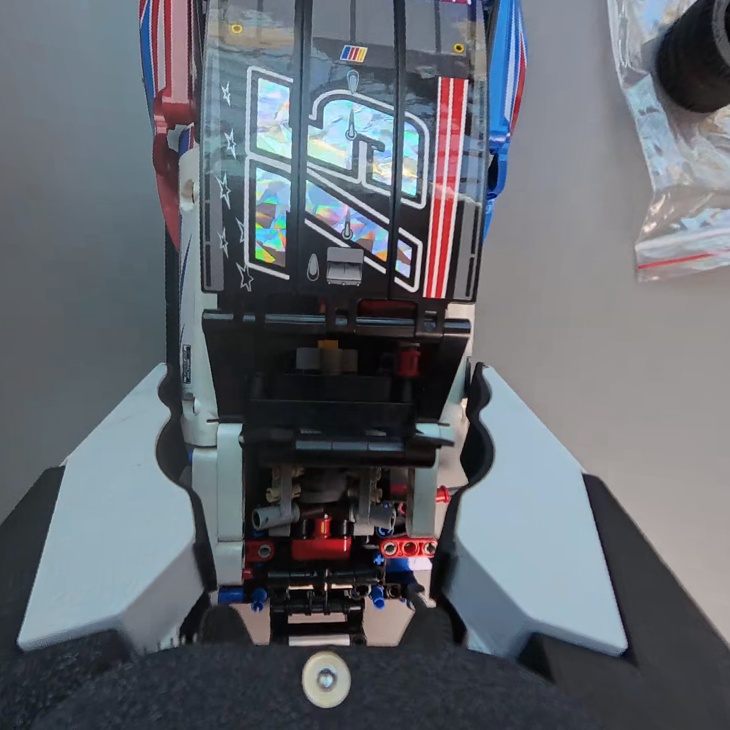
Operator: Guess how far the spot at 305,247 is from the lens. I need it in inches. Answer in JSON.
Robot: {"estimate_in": 4.1}
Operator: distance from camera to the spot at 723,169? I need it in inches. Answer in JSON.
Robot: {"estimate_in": 8.0}
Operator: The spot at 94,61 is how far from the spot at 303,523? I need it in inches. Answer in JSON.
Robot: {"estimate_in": 7.6}
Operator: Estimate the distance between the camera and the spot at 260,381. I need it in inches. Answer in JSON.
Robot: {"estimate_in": 4.6}
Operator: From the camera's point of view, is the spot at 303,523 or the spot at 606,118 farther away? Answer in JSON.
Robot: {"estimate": "spot at 606,118"}
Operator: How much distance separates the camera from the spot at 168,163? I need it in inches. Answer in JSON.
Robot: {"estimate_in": 4.5}
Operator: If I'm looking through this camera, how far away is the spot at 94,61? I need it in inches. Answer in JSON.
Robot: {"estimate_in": 6.2}
